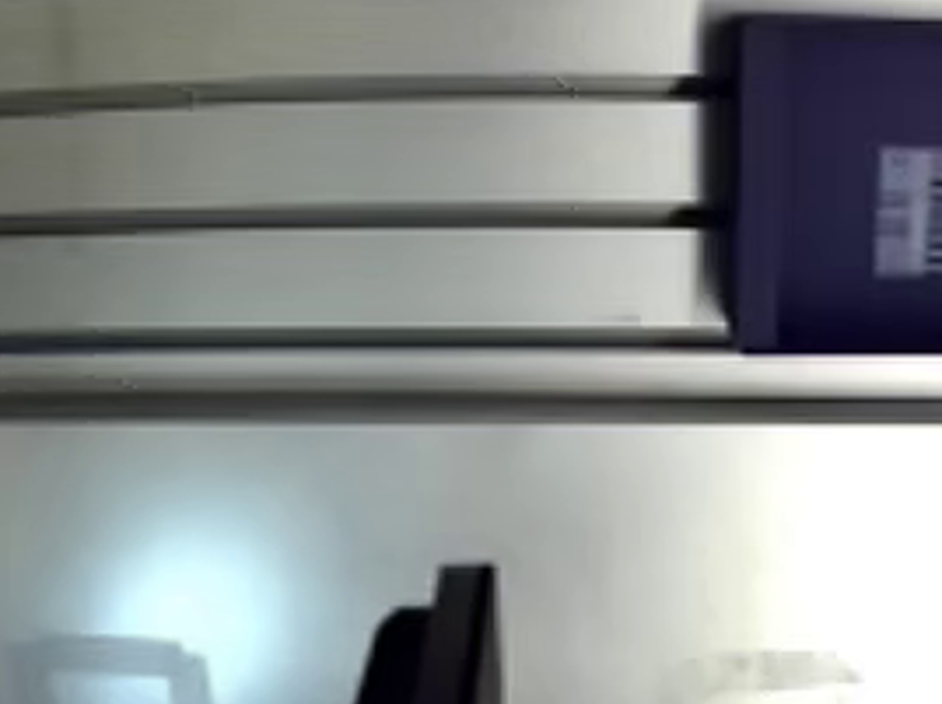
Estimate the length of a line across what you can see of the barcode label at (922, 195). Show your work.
True size ≈ 5.1 cm
Endpoints: (922, 148), (922, 278)
Size in the image = 278 - 148 = 130 px
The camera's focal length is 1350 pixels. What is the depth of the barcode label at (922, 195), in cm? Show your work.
Depth = focal length · true size / size in the image = 1350 · 5.1 / 130 = 53.0 cm
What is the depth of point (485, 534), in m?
0.549
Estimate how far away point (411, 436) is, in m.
0.530
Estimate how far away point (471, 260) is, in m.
0.516
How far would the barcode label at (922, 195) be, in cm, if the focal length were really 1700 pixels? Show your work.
Depth = focal length · true size / size in the image = 1700 · 5.1 / 130 = 66.7 cm
